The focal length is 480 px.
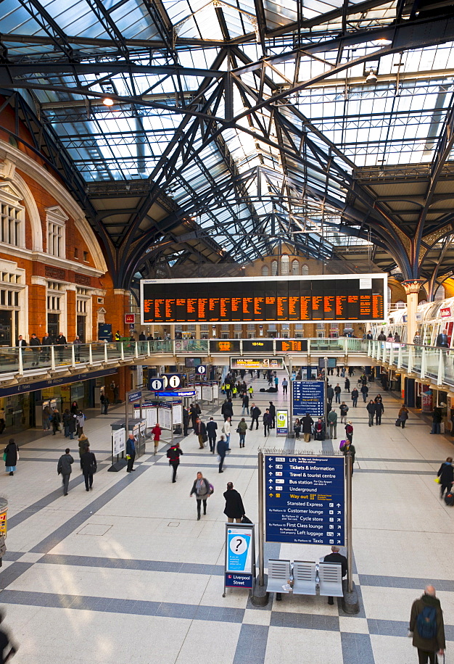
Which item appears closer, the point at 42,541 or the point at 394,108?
the point at 42,541

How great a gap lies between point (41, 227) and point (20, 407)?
9.16 m

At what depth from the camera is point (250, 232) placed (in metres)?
47.5

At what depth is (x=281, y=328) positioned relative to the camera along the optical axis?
53.5 metres

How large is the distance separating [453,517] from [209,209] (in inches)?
1121

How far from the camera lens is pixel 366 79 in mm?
17049

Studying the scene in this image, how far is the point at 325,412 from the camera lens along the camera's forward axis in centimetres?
2108

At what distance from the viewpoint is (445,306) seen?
83.0 ft

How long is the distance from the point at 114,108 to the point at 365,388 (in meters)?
22.6

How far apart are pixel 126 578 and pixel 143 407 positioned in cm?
1169

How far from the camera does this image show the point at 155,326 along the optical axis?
50.0m

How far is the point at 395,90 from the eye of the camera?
60.8 feet

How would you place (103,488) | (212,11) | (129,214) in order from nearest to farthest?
1. (103,488)
2. (212,11)
3. (129,214)

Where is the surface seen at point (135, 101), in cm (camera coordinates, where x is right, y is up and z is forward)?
(-329, 835, 1738)

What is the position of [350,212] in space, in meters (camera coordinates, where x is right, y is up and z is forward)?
(8.15, 7.86, 31.54)

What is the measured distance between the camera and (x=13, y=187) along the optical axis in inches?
893

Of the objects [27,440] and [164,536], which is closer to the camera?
[164,536]

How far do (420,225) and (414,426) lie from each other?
40.6 ft

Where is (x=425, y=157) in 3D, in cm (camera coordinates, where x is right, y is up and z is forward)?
(1005, 883, 2421)

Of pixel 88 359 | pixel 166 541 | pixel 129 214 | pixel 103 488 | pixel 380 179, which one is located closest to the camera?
pixel 166 541

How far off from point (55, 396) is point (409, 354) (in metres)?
18.3

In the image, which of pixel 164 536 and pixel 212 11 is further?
pixel 212 11

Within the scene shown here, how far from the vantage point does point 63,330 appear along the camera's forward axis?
2758 cm
